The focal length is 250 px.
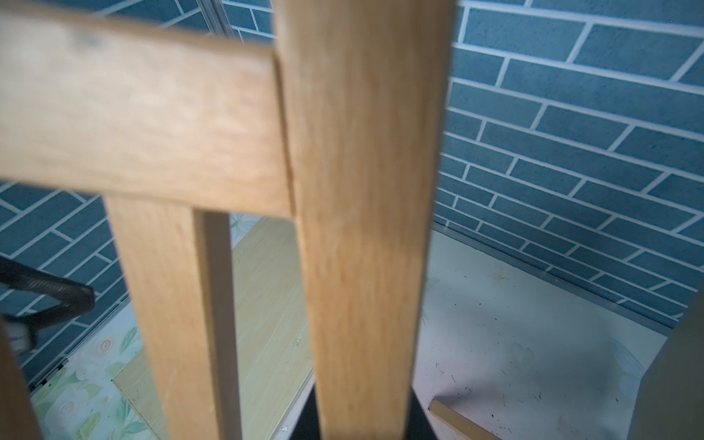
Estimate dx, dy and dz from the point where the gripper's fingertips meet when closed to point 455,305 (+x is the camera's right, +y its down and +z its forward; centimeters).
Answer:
(19.8, 9.2, 39.5)

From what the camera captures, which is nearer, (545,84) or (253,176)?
(253,176)

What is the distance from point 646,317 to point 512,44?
1.673 feet

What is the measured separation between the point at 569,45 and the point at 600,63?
0.038 m

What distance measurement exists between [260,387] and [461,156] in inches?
20.82

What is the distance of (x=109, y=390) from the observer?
455 mm

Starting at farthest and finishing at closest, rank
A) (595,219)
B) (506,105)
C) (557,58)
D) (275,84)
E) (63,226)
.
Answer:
1. (63,226)
2. (595,219)
3. (506,105)
4. (557,58)
5. (275,84)

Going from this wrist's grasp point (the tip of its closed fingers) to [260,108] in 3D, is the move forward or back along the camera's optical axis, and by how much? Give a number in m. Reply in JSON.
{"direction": "back", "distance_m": 0.057}

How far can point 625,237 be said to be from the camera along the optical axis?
15.02 inches

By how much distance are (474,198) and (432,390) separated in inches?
13.63

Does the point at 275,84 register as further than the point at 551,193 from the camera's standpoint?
No

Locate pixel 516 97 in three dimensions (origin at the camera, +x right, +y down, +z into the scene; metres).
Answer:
(0.227, -0.172, 0.349)

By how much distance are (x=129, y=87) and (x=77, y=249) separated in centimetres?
65.7

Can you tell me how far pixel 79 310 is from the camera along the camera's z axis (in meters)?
0.145

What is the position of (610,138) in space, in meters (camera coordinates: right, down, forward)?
(0.327, -0.108, 0.316)

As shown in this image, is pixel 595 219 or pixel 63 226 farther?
pixel 63 226

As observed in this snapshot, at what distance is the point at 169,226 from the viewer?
0.050m

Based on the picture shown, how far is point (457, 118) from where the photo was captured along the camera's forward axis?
420 millimetres

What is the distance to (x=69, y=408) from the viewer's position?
1.454ft

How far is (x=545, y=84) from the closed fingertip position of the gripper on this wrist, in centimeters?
40.1

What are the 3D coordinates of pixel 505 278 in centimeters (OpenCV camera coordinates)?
(30.9, 9.8, 51.1)

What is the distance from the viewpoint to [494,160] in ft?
1.412

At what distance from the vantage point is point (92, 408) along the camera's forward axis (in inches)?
17.35

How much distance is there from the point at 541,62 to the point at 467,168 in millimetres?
188

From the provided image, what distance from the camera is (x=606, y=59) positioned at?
27.4 cm

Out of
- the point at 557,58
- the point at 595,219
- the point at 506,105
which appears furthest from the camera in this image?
the point at 595,219

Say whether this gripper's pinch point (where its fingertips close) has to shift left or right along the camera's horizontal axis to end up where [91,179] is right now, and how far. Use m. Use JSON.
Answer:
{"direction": "left", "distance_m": 0.050}
